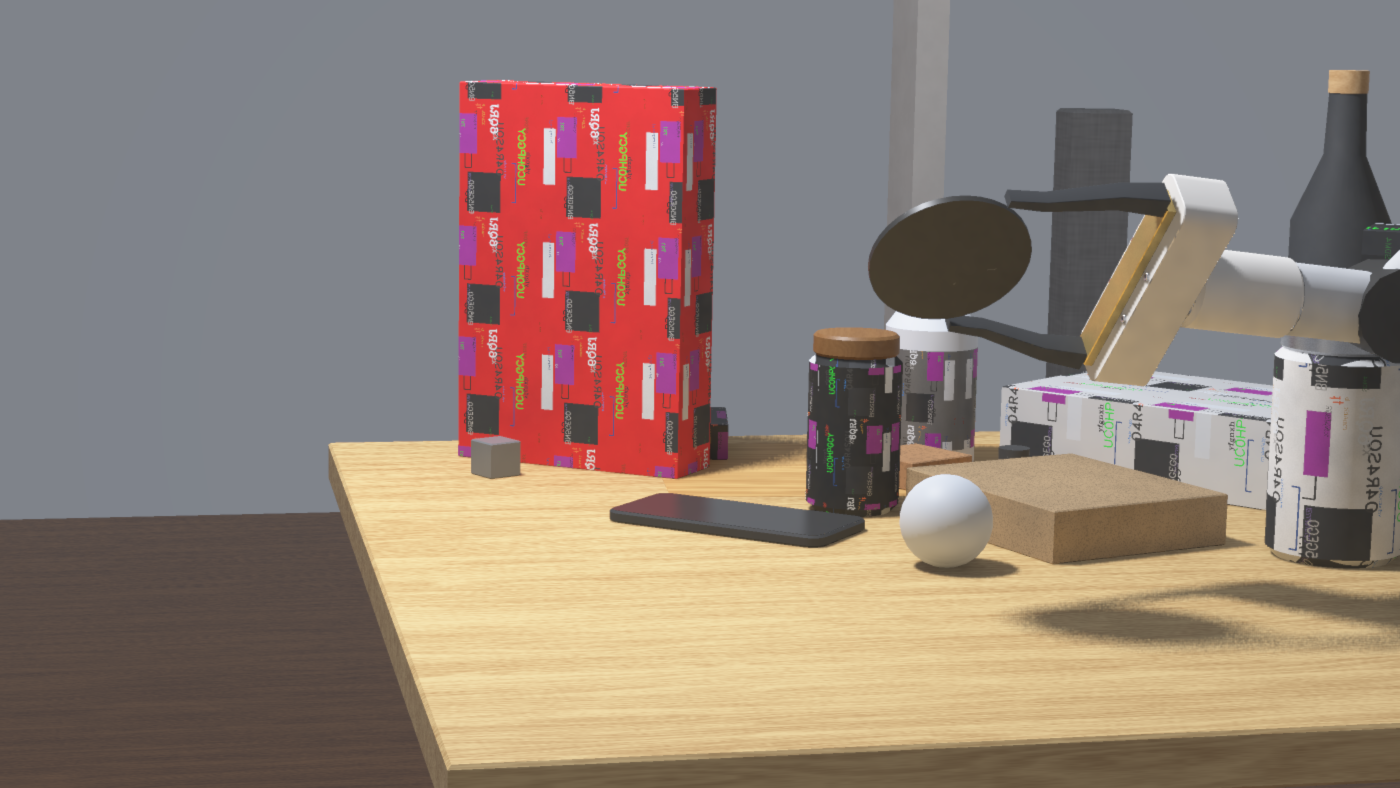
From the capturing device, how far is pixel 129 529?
5.999 m

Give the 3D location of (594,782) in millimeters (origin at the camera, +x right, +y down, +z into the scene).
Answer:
(-48, 176, 1134)

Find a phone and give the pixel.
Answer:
(738,520)

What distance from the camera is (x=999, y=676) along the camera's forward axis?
1288 millimetres

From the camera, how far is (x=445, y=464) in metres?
1.857

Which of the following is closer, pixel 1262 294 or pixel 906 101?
pixel 1262 294

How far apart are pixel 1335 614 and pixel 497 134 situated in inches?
28.58

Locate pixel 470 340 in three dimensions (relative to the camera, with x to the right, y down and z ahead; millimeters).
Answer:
(-172, -40, 1871)

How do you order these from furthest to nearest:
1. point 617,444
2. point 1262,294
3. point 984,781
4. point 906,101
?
point 906,101 → point 617,444 → point 1262,294 → point 984,781

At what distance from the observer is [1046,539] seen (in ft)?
5.112

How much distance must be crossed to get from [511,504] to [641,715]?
0.523m

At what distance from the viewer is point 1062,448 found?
6.034 feet

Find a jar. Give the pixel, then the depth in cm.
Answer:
(1333, 456), 154.5 cm

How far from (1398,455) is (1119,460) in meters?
0.286

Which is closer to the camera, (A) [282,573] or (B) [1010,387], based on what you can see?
(B) [1010,387]

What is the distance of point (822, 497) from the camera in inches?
66.60

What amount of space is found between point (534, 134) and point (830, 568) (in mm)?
463

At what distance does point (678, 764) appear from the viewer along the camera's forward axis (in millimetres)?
1141

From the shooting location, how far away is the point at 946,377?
185.7cm
